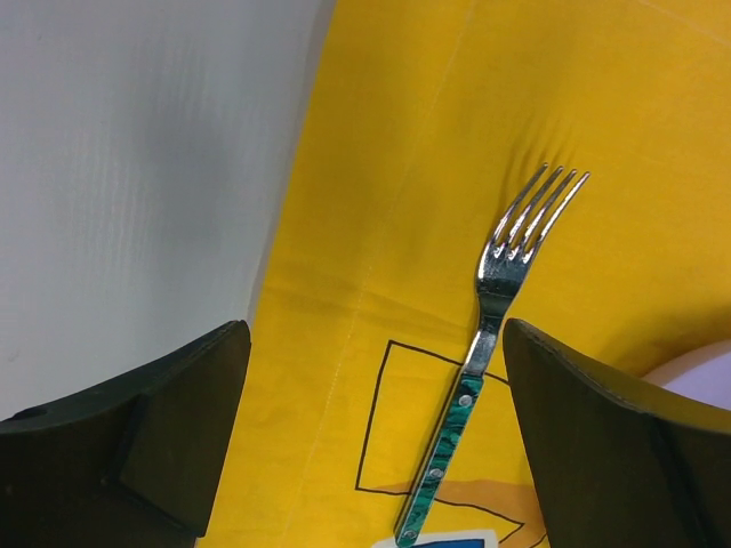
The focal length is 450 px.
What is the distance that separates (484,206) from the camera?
183 millimetres

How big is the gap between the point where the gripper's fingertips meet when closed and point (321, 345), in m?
0.055

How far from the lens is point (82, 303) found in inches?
7.01

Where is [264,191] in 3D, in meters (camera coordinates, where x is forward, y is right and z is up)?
(0.171, -0.041, 0.032)

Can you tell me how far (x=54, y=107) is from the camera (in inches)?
5.98

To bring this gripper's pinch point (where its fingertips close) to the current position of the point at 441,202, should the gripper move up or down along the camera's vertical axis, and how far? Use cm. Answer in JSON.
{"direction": "up", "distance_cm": 4.8}

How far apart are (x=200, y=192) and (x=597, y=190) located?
6.38 inches

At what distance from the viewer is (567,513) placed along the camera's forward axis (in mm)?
99

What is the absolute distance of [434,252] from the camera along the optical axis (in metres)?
0.188

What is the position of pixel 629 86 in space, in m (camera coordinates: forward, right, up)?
(0.173, 0.101, 0.074)

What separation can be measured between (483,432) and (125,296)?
0.180 meters

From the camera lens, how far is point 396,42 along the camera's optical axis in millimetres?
157

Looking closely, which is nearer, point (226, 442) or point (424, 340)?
point (226, 442)

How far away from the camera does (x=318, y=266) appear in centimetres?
18.4

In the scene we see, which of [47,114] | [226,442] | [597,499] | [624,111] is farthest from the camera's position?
[624,111]

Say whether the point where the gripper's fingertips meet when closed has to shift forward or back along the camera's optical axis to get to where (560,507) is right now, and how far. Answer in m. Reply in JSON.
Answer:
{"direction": "back", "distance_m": 0.046}

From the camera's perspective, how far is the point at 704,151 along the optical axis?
0.615ft

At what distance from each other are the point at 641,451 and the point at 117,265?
0.590 ft

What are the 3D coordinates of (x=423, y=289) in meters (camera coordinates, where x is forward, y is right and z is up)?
(0.194, 0.022, -0.006)

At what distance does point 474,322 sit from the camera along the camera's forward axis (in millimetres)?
203

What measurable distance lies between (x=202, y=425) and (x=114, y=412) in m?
0.038

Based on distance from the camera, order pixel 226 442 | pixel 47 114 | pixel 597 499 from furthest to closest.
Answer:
pixel 47 114
pixel 226 442
pixel 597 499

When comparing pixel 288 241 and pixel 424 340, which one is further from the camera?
pixel 424 340

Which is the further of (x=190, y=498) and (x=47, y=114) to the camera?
(x=47, y=114)

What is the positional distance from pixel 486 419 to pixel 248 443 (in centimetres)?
11.8

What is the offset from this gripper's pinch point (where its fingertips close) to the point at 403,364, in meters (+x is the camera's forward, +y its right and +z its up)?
(0.058, 0.014, -0.023)

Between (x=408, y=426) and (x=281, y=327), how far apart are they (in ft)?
0.271
